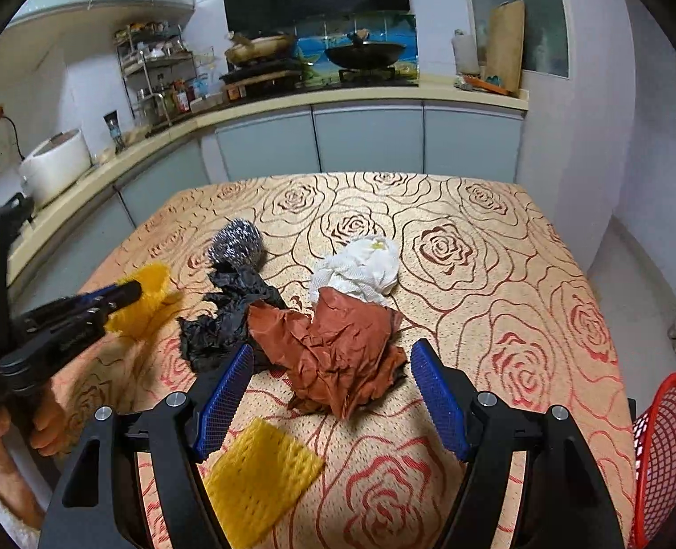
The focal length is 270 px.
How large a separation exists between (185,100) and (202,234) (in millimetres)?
1111

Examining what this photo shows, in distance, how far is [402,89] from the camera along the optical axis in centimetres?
69.9

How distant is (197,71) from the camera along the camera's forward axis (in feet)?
3.363

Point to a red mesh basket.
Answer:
(664,461)

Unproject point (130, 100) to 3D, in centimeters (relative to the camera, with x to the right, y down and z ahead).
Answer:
(-91.2, -77.5, 76.1)

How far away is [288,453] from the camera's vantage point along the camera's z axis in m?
0.121

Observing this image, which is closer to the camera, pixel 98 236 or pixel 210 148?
pixel 98 236

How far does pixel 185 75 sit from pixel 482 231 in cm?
154.4

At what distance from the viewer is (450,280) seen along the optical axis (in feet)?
0.730

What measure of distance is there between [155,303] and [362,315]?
0.621 feet

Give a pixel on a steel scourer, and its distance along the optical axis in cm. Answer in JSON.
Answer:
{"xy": [237, 247], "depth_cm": 23.2}

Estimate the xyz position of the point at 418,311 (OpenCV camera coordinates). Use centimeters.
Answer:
(6.2, 2.9, 20.3)

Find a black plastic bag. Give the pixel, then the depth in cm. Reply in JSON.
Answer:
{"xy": [228, 318], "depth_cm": 14.9}

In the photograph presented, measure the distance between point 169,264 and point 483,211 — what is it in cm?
39.4

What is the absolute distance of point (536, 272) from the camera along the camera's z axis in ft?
0.702

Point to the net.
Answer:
[148,300]

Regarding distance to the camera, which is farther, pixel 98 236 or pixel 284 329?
pixel 98 236

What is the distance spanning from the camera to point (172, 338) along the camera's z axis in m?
0.206

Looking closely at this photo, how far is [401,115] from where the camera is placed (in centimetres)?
75.4

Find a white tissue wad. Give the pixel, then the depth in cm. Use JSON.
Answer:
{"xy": [361, 269], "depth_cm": 19.3}

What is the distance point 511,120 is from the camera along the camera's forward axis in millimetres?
691

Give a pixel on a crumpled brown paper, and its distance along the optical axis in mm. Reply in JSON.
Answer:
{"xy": [339, 354], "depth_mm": 121}
